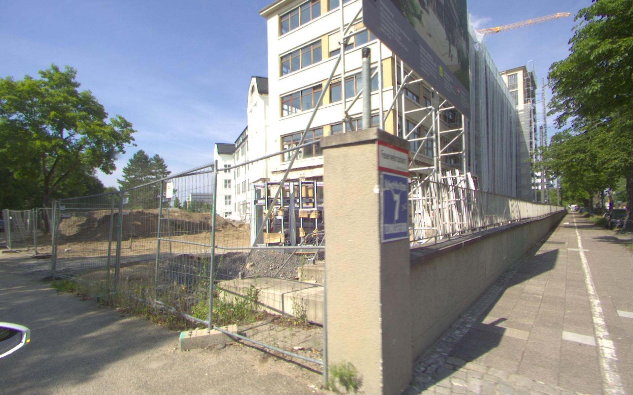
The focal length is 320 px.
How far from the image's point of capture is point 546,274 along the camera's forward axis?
716cm

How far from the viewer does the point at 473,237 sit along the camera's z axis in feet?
16.5

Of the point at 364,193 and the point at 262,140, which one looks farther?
the point at 262,140

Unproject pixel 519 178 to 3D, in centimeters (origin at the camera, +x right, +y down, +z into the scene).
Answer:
(3896, -457, 6221)

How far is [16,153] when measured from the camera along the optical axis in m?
20.8

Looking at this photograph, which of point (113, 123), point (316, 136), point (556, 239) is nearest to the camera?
point (556, 239)

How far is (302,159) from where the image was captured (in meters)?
29.5

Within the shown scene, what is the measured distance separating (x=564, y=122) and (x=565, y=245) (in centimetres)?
1284

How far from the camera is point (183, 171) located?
4.25 m

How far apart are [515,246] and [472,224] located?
3.84 metres

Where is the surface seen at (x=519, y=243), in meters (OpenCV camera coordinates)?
(5.56, 1.05, 8.88)

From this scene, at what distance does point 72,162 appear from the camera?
23110 mm

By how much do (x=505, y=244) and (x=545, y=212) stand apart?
1517cm

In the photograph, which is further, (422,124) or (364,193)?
(422,124)

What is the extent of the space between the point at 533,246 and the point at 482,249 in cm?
843

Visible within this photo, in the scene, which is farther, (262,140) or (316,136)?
(262,140)

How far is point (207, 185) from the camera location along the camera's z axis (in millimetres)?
3856

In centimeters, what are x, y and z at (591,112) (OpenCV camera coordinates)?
(1027, -329, 1211)

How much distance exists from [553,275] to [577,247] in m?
7.25

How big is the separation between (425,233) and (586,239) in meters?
16.6

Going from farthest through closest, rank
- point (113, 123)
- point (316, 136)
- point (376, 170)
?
1. point (316, 136)
2. point (113, 123)
3. point (376, 170)

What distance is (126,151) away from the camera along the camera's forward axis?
24357 millimetres

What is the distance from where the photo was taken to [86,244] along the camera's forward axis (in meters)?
17.7
